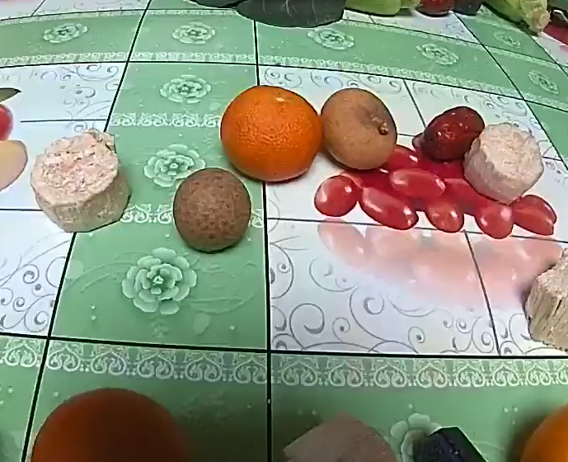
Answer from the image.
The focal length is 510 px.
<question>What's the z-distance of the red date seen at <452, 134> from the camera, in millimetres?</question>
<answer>177 mm from the camera.</answer>
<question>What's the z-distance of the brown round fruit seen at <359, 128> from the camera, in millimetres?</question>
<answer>161 mm from the camera.</answer>
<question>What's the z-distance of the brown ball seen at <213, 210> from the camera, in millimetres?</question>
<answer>135 mm from the camera.</answer>
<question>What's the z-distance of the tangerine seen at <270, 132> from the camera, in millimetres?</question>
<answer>153 mm from the camera.</answer>
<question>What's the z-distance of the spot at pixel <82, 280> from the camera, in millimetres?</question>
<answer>133 mm from the camera.</answer>
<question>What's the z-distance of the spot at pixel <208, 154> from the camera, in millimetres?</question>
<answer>175 mm from the camera.</answer>
